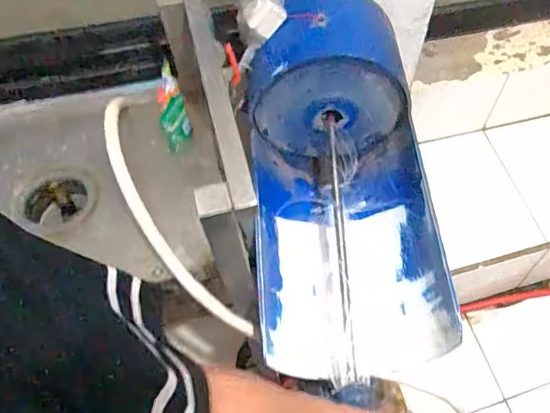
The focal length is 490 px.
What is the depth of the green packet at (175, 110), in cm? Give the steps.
Edges: (162, 62), (185, 143)
Real size ≈ 14.6 cm
Apparent size = √((185 - 162)² + (143 - 62)²) = 84 px
Depth = focal length × real size / apparent size = 490 × 14.6 / 84 = 85.2 cm
